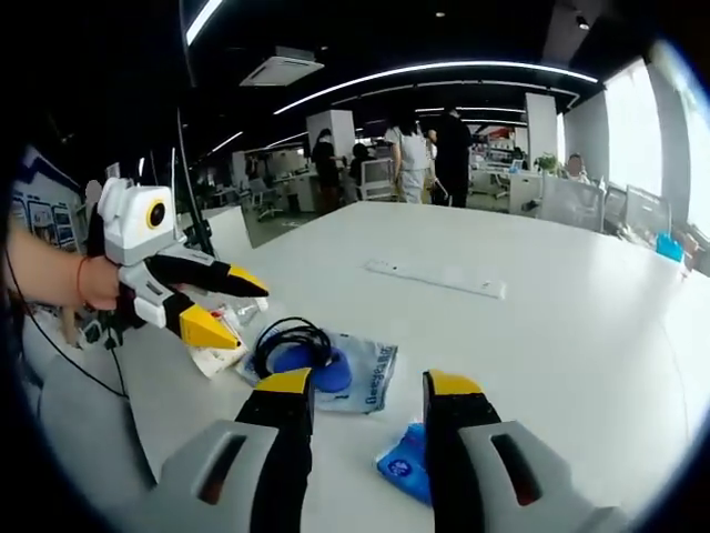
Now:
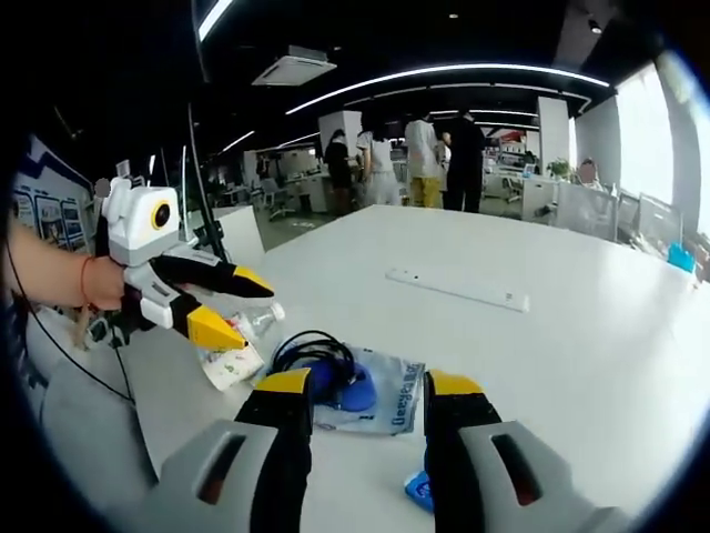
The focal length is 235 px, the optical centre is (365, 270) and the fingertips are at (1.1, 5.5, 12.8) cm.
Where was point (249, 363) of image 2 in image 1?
[233, 349]
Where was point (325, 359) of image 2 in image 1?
[305, 344]
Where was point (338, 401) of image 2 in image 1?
[316, 383]
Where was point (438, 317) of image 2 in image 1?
[415, 303]
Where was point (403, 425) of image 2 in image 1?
[375, 404]
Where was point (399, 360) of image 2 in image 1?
[374, 343]
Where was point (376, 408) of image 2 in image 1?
[351, 388]
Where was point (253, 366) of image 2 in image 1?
[237, 353]
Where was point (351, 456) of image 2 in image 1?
[326, 435]
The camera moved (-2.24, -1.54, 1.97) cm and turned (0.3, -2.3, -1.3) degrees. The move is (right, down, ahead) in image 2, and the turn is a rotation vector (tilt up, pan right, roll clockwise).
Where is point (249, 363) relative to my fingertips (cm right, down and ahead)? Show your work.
In image 1: (233, 349)
Lens distortion: too large to triangulate
Estimated depth ≈ 26.8 cm
Right of the camera ≈ -15.7 cm
Down from the camera ≈ 12.5 cm
From the fingertips = (right, down, depth) - fingertips = (-15.7, 12.5, 26.8) - (1.1, 5.5, 12.8) = (-16.8, 7.0, 14.0) cm
Between the fingers? no
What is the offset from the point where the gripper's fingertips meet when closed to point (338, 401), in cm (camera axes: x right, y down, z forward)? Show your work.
In image 1: (316, 383)
Lens distortion: too large to triangulate
Estimated depth ≈ 23.4 cm
Right of the camera ≈ -3.0 cm
Down from the camera ≈ 14.8 cm
From the fingertips = (right, down, depth) - fingertips = (-3.0, 14.8, 23.4) - (1.1, 5.5, 12.8) = (-4.1, 9.3, 10.6) cm
Between the fingers? no
